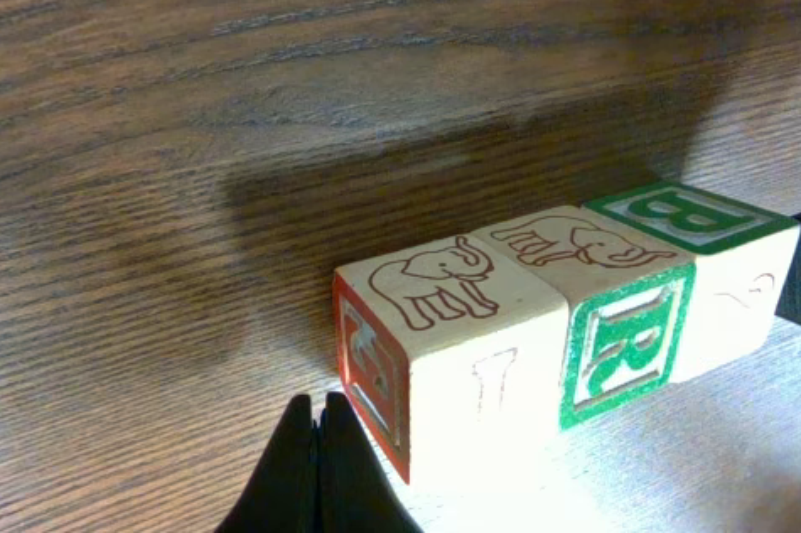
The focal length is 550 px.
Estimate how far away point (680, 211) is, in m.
0.117
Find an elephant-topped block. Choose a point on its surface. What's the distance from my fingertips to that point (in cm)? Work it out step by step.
Where the fingertips would meet: pixel (318, 424), depth ≈ 9.5 cm
Elephant-topped block: pixel (459, 346), depth ≈ 8.3 cm
Ahead = object depth − fingertip depth = 8.3 − 9.5 = -1.2 cm
Right of the fingertips ≈ 2.2 cm
Down from the fingertips ≈ -1.6 cm
Total distance = √(ahead² + right² + down²) = √((-1.2)² + 2.2² + (-1.6)²) = 3.0 cm
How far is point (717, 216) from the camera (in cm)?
11.4
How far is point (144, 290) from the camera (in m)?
0.094
